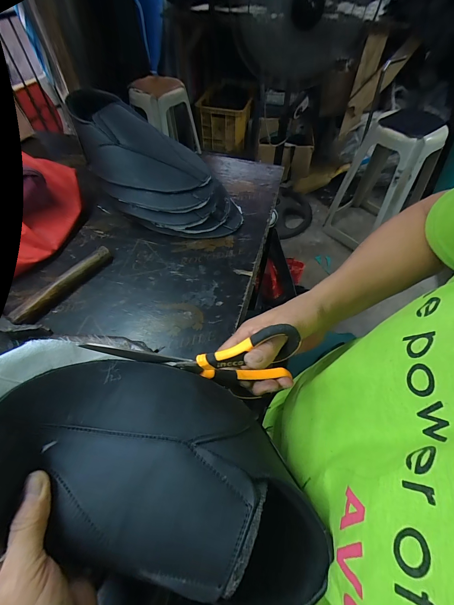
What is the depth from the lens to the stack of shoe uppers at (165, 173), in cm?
50.6
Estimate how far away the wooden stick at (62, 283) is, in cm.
42.4
